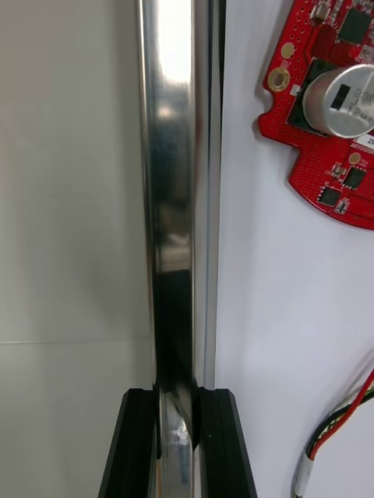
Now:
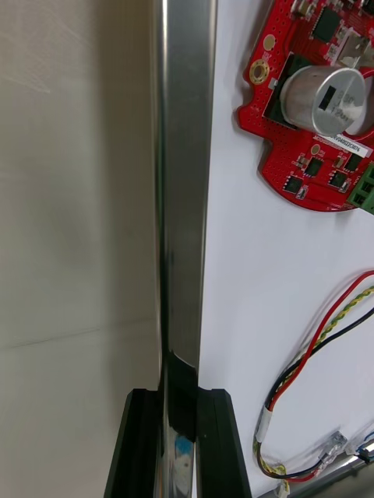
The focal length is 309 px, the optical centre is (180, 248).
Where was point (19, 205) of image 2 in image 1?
out of view
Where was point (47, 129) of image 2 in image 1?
out of view
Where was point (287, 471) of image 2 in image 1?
out of view
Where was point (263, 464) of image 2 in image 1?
out of view
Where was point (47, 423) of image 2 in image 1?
out of view
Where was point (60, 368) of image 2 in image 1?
out of view
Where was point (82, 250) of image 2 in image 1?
out of view
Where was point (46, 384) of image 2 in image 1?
out of view
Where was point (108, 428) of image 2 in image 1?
out of view
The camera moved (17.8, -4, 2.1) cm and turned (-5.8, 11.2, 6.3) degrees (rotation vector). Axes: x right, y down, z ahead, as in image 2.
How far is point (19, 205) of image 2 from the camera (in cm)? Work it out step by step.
Same point in image 1: out of view, so can't triangulate
Depth ≈ 10.5 cm
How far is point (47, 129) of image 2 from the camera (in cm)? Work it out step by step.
Same point in image 1: out of view, so can't triangulate
Depth ≈ 9.8 cm
